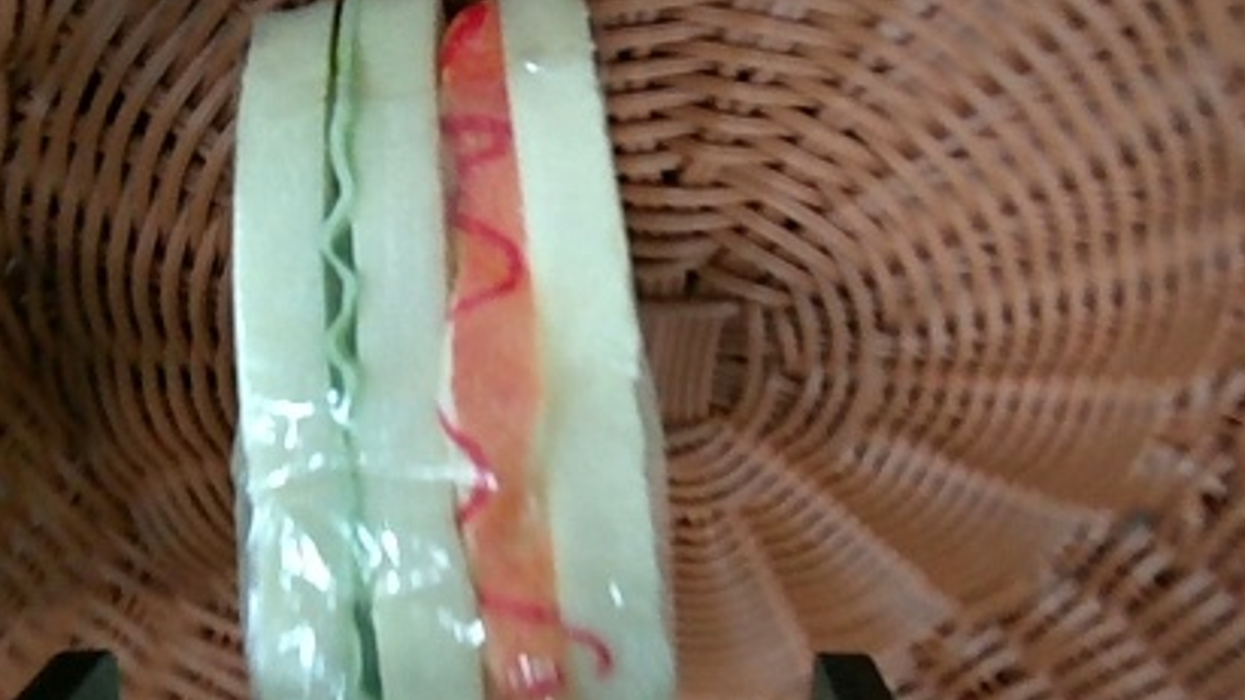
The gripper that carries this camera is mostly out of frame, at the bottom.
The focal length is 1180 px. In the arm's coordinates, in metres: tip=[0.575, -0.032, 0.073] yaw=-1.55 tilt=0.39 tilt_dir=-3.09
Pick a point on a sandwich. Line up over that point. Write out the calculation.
Sandwich: at (446, 519)
Where the gripper would land: (475, 670)
Offset right in the image ≈ -0.001 m
Offset up in the image ≈ 0.036 m
Image right, in the arm's axes = (cos(yaw), sin(yaw)) = (cos(-1.55), sin(-1.55)) = (0.021, -1.000)
Image up, in the arm's axes = (-sin(yaw), cos(yaw)) = (1.000, 0.021)
Move = offset right × image right + offset up × image up = -0.001 × (0.021, -1.000) + 0.036 × (1.000, 0.021) = (0.036, 0.002) m
New position = tip + move = (0.575, -0.032) + (0.036, 0.002) = (0.611, -0.030) m
Distance to move = √(0.036² + 0.002²) = 0.036 m
Lined up before moving (within 0.02 m)? 0.036 ≥ 0.02, so no
